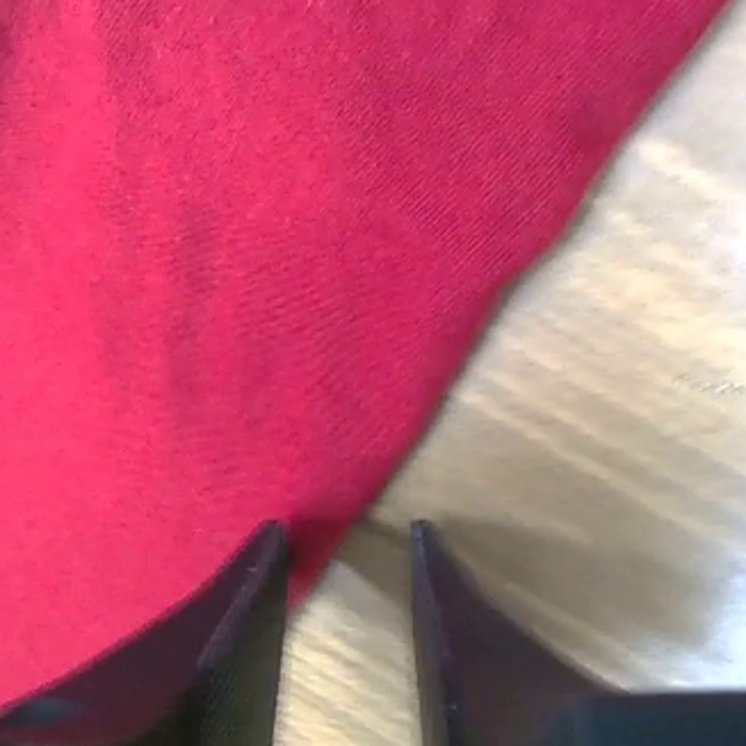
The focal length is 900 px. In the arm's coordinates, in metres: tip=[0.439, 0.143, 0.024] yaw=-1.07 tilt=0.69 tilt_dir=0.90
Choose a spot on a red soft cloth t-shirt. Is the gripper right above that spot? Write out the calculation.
Red soft cloth t-shirt: pixel (92, 211)
Where the gripper would land: (356, 527)
Error right in the picture ~ -0.045 m
Error up in the picture ~ 0.054 m
Picture right, in the arm's axes = (cos(yaw), sin(yaw)) = (cos(-1.07), sin(-1.07)) = (0.480, -0.877)
Picture up, in the arm's axes = (-sin(yaw), cos(yaw)) = (0.877, 0.480)
Move = error right * picture right + error up * picture up = -0.045 * (0.480, -0.877) + 0.054 * (0.877, 0.480) = (0.026, 0.065) m
Target = tip + move = (0.439, 0.143) + (0.026, 0.065) = (0.465, 0.208) m
Distance to move = sqrt(0.026**2 + 0.065**2) = 0.070 m
Lined up (within 0.02 m)? 0.070 >= 0.02, so no
